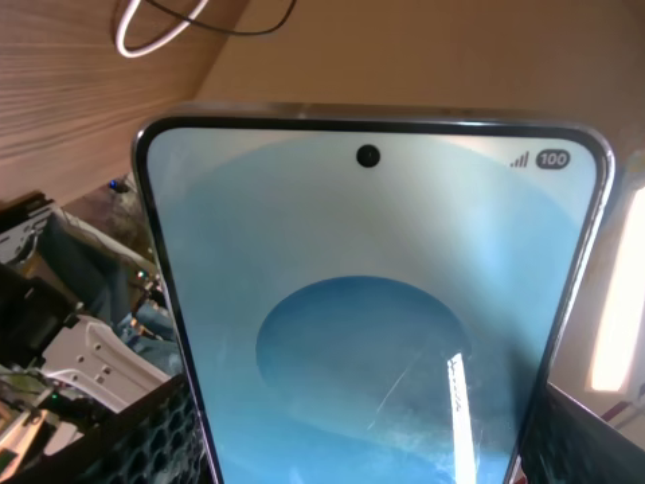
Query: Give the depth of the spot at pixel x=487, y=295 relative to the camera.
A. 4.8 centimeters
B. 7.2 centimeters
Result: B
Query: Give the depth of the spot at pixel x=534, y=386 relative to the camera.
A. 15.0 centimeters
B. 8.0 centimeters
Result: B
Query: Give the depth of the spot at pixel x=42, y=297 relative to the camera.
A. 48.5 centimeters
B. 81.3 centimeters
Result: A
Query: Give the depth of the spot at pixel x=481, y=434 relative to the camera.
A. 2.7 centimeters
B. 1.5 centimeters
C. 4.8 centimeters
D. 8.5 centimeters
Result: D
Query: Give the depth of the spot at pixel x=480, y=163 relative to the camera.
A. 0.7 centimeters
B. 3.1 centimeters
C. 6.3 centimeters
D. 1.5 centimeters
Result: C
Query: Give the depth of the spot at pixel x=78, y=38 relative to the camera.
A. 67.5 centimeters
B. 45.6 centimeters
C. 99.7 centimeters
Result: B
Query: Tell me how far into the scene the spot at pixel x=30, y=217 sits, measured from the camera.
A. 119.4 centimeters
B. 26.7 centimeters
C. 252.4 centimeters
D. 56.5 centimeters
Result: D
